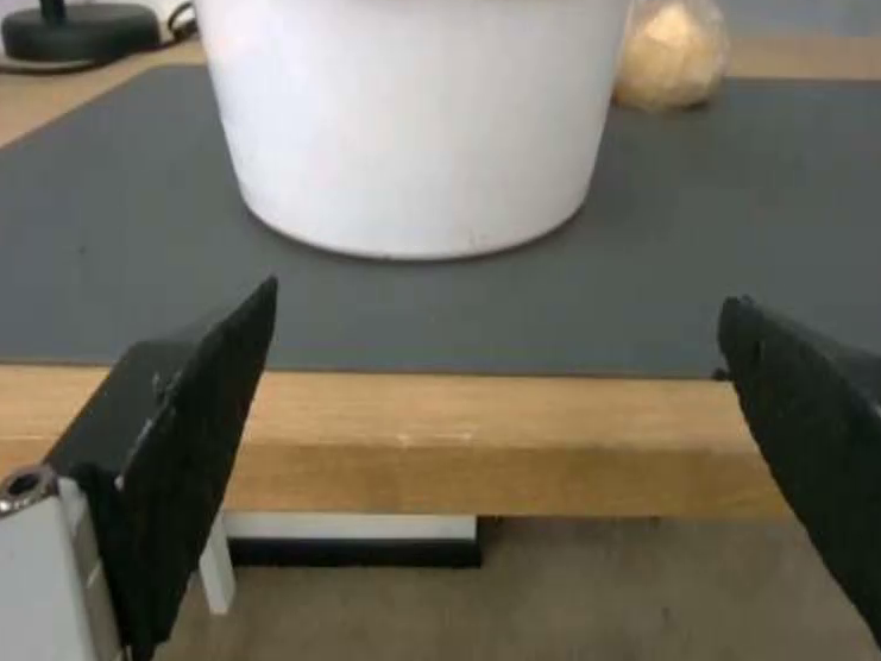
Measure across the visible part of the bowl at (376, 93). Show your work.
Physical size ≈ 18.3 cm
Endpoints: (215, 93), (611, 93)
Size in the image = 611 − 215 = 396 px
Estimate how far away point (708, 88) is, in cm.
45.4
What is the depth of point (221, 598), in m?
1.05
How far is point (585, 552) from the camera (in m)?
1.15
